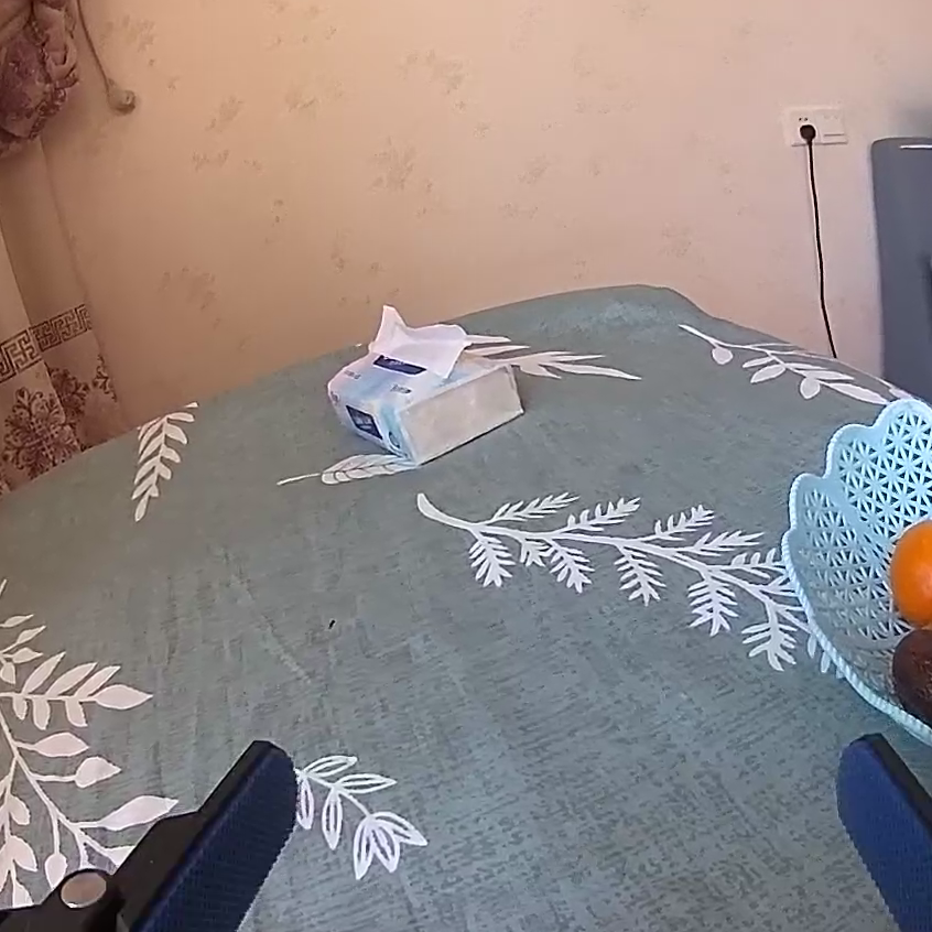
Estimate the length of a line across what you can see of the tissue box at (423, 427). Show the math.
Actual size ~ 6.1 cm
Opposite edges: (422, 463), (426, 370)
Size in the image = sqrt((426 - 422)**2 + (463 - 370)**2) = 93 px
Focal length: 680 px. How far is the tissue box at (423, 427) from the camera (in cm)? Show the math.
Depth = focal length * actual size / size in the image = 680 * 6.1 / 93 = 44.6 cm
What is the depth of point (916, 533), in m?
0.24
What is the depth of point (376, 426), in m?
0.44
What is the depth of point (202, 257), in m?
0.99
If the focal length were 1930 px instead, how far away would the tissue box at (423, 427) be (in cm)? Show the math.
Depth = focal length * actual size / size in the image = 1930 * 6.1 / 93 = 126.6 cm
